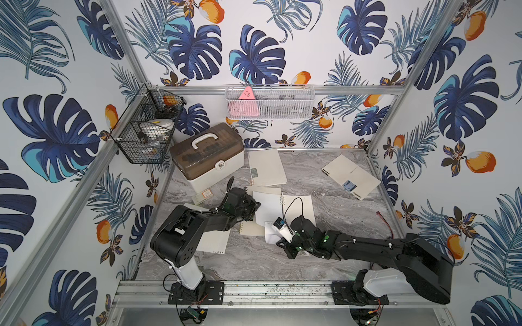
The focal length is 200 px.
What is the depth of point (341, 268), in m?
0.821
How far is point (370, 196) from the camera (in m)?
1.034
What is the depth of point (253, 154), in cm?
121.4
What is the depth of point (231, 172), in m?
1.118
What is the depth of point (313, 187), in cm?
107.7
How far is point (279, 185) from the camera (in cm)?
107.6
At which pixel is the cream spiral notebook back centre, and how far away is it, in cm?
(266, 168), 114.1 cm
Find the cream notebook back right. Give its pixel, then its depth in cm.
(354, 179), 110.5 cm
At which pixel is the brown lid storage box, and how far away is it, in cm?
(205, 157), 91.9 cm
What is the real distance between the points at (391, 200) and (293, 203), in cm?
64.4
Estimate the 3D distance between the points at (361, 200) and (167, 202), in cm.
97.3
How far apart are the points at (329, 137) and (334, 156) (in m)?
0.118
